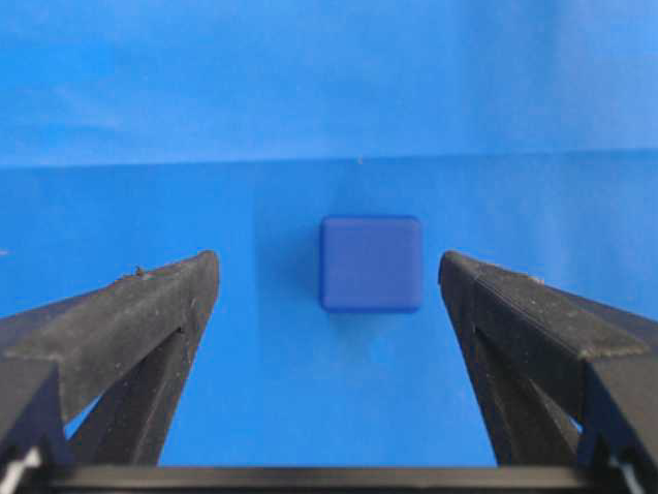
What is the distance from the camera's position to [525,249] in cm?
30.1

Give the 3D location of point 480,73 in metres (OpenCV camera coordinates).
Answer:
(0.070, -0.080, 0.306)

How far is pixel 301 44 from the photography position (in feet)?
1.00

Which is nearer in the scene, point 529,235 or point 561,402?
point 561,402

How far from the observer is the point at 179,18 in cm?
30.4

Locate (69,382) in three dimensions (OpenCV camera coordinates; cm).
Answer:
(-3.7, 1.9, 9.2)

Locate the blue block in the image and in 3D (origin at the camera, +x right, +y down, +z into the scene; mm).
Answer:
(371, 265), at (17, 7, 261)

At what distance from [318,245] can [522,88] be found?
0.12m

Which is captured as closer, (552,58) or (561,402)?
(561,402)

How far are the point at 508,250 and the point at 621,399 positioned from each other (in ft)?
0.72

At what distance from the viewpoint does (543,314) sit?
0.11 metres

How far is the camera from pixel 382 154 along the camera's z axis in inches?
11.93

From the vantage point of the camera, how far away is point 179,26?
0.998ft

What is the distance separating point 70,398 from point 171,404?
4.6cm

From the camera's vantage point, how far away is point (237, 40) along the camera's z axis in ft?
1.00

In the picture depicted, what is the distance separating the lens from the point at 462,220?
30.2 cm

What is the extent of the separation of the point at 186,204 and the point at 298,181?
52 millimetres
